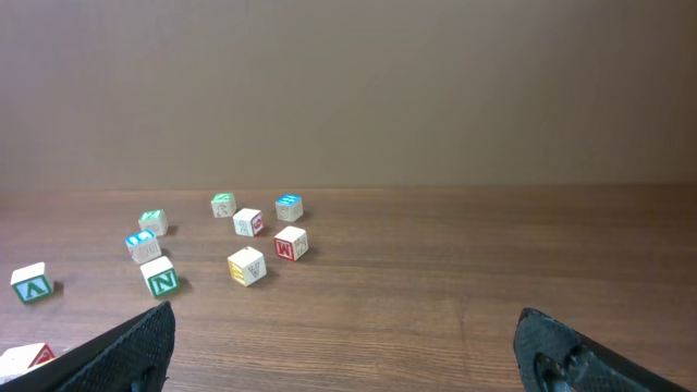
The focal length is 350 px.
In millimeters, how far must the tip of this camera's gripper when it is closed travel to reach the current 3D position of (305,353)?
249

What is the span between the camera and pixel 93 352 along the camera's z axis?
6.6 cm

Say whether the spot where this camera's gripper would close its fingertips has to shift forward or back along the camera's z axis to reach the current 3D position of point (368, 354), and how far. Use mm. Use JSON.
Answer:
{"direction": "forward", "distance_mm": 216}

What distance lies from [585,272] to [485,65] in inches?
12.73

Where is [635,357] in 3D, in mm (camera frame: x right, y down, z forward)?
(239, 134, 288)

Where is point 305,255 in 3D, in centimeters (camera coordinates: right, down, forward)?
(-5.1, 7.8, 45.8)

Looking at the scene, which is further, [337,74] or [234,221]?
[337,74]

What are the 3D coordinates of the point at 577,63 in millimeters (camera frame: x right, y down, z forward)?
(345, -194, 519)

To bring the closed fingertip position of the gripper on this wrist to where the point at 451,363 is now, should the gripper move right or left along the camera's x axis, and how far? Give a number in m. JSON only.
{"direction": "right", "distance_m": 0.089}

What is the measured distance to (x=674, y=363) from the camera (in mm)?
282

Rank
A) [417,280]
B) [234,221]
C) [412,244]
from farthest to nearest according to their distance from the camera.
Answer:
1. [234,221]
2. [412,244]
3. [417,280]

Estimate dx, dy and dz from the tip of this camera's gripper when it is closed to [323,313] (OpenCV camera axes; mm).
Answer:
(-22, 86, 265)

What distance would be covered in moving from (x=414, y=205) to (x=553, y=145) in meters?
0.25

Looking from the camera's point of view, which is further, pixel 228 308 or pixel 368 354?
pixel 228 308

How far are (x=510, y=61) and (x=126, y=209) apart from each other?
68.3 centimetres

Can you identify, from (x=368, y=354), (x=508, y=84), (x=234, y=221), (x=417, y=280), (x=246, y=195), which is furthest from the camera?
(x=246, y=195)

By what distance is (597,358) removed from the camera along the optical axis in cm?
6.6

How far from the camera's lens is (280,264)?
0.44 meters

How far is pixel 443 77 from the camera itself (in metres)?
0.55

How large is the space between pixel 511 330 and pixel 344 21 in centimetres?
46.6

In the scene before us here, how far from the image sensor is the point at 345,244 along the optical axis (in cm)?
47.3

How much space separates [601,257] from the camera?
41.0 centimetres

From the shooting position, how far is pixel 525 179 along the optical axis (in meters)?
0.60

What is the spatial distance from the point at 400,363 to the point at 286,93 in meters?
0.45

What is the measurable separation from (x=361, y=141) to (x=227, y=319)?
365mm

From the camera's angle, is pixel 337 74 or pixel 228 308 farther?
pixel 337 74

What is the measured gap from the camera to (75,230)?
56.3 cm
